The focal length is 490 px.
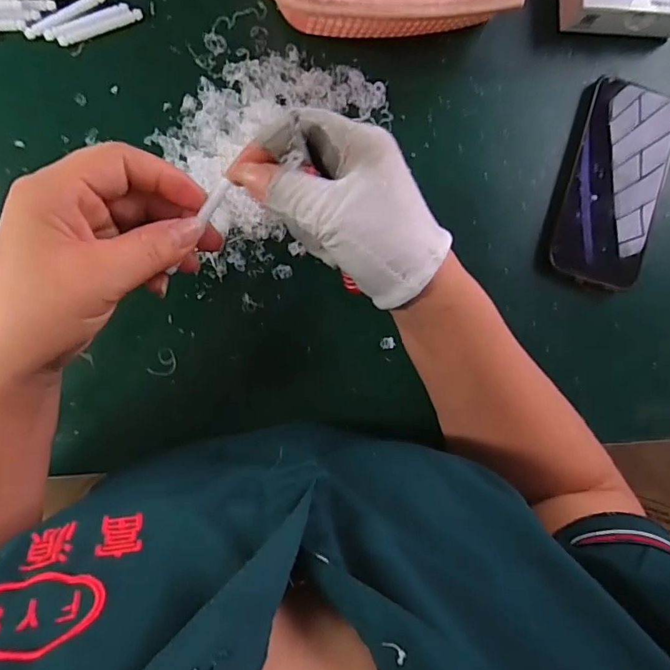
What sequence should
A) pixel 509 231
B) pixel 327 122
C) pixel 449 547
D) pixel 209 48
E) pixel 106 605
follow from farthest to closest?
pixel 509 231
pixel 209 48
pixel 327 122
pixel 449 547
pixel 106 605

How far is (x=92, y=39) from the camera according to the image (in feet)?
1.132

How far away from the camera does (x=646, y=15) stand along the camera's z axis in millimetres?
373

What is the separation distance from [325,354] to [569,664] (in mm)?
245

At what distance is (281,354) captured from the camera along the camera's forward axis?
1.189 feet

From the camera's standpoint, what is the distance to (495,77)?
38.6 centimetres

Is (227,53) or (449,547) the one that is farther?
(227,53)

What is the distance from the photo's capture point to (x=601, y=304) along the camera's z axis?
39.7cm

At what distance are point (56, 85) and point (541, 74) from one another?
36.0 centimetres

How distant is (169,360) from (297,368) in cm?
9.3

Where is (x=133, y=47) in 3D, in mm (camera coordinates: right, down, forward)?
(-142, -201, 349)

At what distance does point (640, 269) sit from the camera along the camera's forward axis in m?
0.387

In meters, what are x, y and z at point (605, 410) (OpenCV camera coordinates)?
(0.225, 0.063, 0.402)

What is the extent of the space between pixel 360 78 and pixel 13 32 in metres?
0.238

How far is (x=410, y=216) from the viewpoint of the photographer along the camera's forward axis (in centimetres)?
24.5

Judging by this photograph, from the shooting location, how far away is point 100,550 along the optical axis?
0.194m

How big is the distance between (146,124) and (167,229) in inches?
5.81

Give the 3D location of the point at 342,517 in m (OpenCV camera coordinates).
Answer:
(0.003, 0.080, 0.210)

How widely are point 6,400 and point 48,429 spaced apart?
0.048m

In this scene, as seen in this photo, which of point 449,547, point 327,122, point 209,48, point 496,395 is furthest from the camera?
point 209,48

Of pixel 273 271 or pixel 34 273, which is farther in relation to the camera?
pixel 273 271

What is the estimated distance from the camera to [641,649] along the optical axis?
0.567 ft

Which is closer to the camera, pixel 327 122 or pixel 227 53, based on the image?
pixel 327 122
